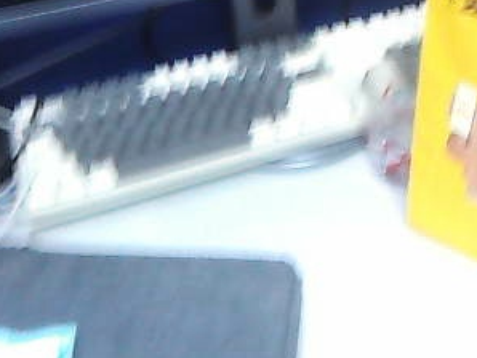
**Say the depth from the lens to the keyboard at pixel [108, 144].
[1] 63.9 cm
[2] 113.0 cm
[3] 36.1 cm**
[1] 63.9 cm

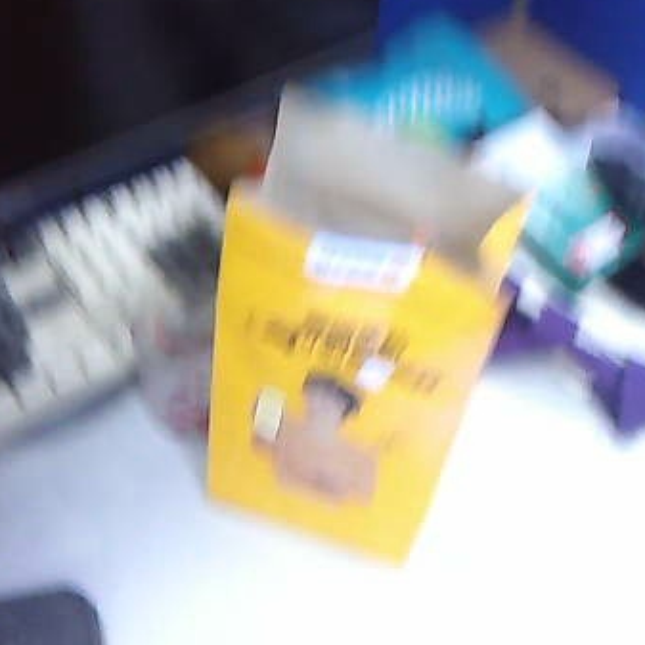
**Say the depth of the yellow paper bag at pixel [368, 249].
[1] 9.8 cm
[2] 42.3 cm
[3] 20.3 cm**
[2] 42.3 cm

